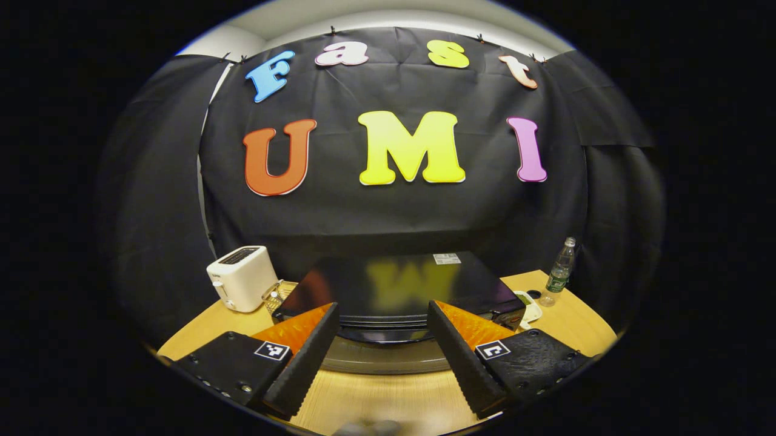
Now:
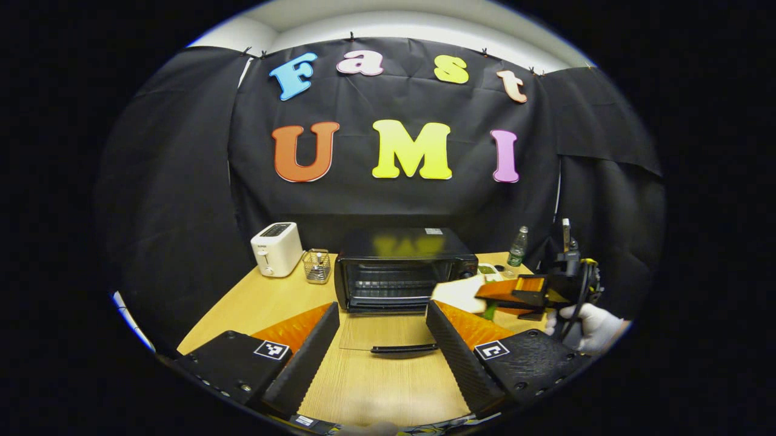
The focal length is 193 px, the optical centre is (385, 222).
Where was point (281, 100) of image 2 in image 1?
[255, 103]
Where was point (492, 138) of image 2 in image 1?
[510, 128]
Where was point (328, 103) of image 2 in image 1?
[305, 100]
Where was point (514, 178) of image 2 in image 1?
[542, 176]
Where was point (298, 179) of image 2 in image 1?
[270, 192]
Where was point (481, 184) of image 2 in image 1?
[504, 186]
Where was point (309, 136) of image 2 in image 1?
[282, 139]
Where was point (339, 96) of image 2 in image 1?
[318, 90]
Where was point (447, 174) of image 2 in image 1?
[459, 176]
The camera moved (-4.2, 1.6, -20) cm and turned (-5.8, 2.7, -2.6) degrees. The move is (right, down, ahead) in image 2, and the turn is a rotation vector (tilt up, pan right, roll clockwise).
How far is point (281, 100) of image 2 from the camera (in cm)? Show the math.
Match in image 1: (255, 103)
Lens distortion: too large to triangulate
Depth by eye ~ 60.4 cm
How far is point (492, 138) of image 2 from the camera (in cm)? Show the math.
Match in image 1: (510, 128)
Lens distortion: too large to triangulate
Depth by eye ~ 68.2 cm
